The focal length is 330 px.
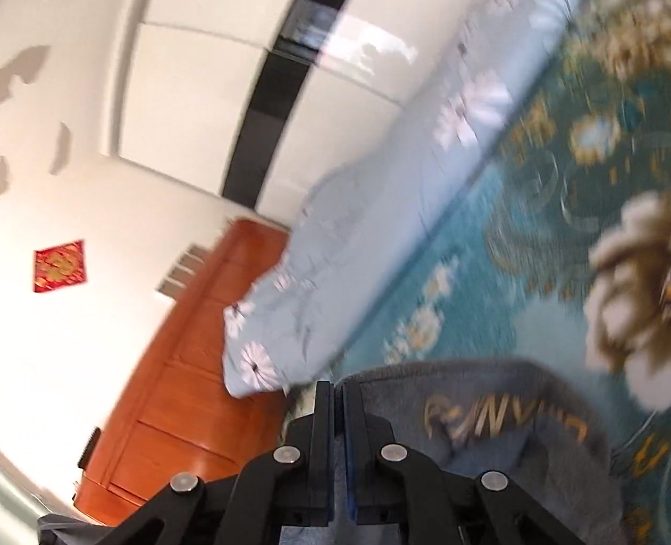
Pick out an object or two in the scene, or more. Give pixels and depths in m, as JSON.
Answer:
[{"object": "bed", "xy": [573, 270], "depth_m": 0.229}]

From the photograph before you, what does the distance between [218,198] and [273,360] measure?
5.275 feet

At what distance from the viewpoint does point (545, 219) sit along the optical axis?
0.962 ft

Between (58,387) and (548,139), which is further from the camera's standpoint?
(58,387)

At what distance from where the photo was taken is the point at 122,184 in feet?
6.31

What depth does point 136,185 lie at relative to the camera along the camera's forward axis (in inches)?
77.54

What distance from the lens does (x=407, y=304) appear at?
1.917 ft

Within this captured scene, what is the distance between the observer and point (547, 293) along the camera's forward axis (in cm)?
25.3

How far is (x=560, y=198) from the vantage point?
27.9 centimetres

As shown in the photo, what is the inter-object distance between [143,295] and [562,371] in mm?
1697

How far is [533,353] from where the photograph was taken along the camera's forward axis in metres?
0.24

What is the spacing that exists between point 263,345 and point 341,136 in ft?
4.31

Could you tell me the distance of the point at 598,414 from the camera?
14.1 centimetres

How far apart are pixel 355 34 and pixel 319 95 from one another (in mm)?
423

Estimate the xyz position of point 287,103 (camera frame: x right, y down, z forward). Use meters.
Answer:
(-0.272, -0.993, 1.708)

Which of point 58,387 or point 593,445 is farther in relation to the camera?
point 58,387

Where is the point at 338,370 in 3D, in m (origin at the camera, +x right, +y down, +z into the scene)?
(0.009, 0.249, 0.799)

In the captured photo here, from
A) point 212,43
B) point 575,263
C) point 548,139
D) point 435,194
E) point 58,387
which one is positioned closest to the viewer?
point 575,263
